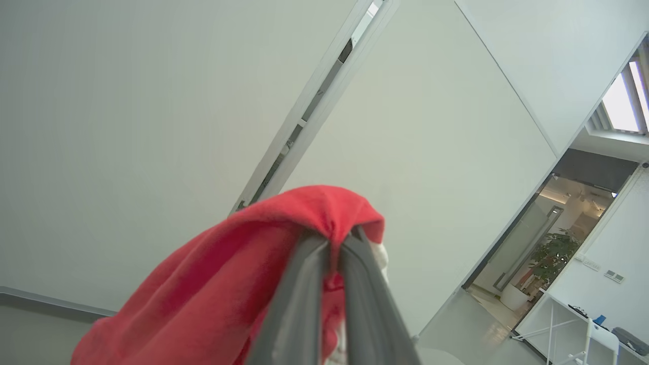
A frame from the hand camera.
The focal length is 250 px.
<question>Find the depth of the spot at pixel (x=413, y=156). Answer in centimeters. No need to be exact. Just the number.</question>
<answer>78</answer>
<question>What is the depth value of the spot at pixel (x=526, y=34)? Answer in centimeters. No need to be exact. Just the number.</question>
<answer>80</answer>
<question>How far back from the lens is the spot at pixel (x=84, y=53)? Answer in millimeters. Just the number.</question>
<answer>436</answer>
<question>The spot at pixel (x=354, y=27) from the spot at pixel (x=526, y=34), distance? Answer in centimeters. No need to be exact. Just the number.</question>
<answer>66</answer>
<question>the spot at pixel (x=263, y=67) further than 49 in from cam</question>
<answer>nope</answer>
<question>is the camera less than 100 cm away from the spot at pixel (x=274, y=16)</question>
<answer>yep</answer>
